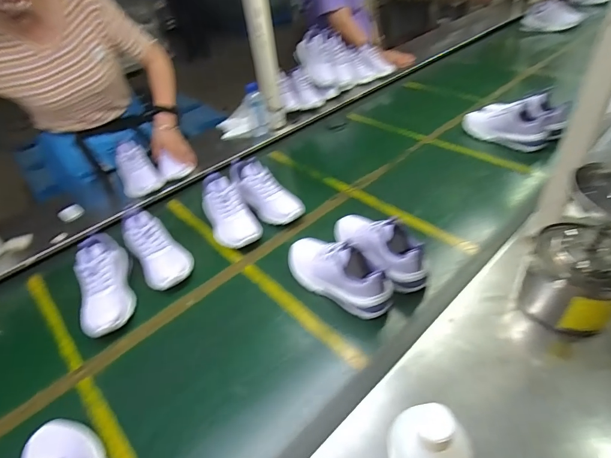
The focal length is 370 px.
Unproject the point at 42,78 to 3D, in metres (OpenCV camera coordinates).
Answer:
(-0.671, -0.385, 0.939)

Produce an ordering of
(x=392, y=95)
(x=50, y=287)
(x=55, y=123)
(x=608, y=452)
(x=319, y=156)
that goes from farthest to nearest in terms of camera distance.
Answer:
(x=392, y=95)
(x=319, y=156)
(x=55, y=123)
(x=50, y=287)
(x=608, y=452)

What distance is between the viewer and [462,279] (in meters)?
0.695

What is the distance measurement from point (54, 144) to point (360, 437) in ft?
3.827

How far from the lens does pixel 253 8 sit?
3.415 ft

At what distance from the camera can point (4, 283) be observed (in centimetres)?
91.4

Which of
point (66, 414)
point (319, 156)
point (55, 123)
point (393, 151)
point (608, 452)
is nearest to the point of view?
point (608, 452)

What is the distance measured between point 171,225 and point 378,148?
0.734 meters

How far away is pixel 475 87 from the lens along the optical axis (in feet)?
7.581

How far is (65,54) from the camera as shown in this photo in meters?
0.938

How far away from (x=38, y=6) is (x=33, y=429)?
890 millimetres

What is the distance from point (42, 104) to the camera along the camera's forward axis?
0.974 metres

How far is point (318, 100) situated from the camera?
1341 millimetres

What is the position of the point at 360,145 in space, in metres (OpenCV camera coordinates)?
(0.197, -0.302, 1.323)

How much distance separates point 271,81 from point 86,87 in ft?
1.712

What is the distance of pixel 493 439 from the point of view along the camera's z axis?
47.0 centimetres

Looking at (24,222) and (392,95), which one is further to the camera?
(392,95)

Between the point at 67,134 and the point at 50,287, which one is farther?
the point at 67,134

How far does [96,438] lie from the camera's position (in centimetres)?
54.5

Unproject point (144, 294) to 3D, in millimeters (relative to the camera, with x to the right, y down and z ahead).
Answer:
(-334, 136, 762)

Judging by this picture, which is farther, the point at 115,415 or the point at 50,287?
the point at 50,287

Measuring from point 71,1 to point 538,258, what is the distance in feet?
3.763

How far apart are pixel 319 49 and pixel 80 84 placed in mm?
812
